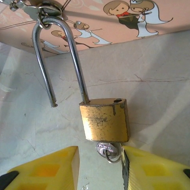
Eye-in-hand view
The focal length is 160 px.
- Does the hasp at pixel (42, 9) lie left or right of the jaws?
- left
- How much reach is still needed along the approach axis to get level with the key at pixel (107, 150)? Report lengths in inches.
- 0.4 inches
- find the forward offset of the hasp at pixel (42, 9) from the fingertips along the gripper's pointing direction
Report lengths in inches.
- 1.0 inches
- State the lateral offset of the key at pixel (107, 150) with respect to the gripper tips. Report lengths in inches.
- right 0.2 inches
